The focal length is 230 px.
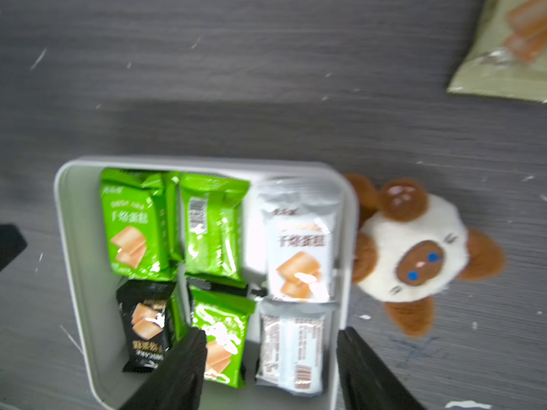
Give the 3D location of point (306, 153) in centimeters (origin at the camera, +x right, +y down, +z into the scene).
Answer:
(2.5, -3.6, 17.3)

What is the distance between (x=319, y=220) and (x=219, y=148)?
0.315 ft

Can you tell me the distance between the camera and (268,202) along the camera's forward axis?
15.6 centimetres

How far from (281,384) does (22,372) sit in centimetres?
34.3

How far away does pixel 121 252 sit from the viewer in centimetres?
17.6

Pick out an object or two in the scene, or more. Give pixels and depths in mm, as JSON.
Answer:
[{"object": "plush cat", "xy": [417, 248], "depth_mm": 136}]

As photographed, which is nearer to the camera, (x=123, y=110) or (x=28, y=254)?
(x=123, y=110)

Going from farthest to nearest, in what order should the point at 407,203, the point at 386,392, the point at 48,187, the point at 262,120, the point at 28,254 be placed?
the point at 28,254 → the point at 48,187 → the point at 262,120 → the point at 407,203 → the point at 386,392

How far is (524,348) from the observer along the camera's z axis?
170mm

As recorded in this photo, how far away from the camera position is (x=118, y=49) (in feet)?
0.601

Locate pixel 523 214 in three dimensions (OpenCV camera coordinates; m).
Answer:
(0.170, 0.006, 0.153)

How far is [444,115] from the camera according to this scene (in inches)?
5.90

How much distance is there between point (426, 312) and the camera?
0.144 metres

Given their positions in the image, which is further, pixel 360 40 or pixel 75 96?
pixel 75 96

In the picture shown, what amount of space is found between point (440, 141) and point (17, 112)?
35.2 centimetres

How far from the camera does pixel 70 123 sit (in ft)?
0.674

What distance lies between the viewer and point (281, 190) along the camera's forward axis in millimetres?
157

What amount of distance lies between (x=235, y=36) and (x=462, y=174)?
18.1 centimetres
